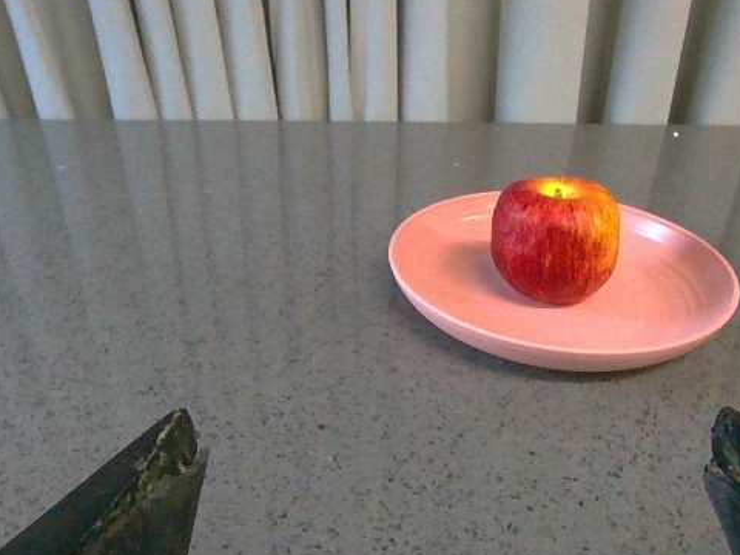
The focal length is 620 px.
Seen from the wrist camera, should the robot steer its gripper left or right to approach the apple?
right
If a marble started at the apple and rolled straight toward the right edge of the photo, would it cross the photo's centre line?
no
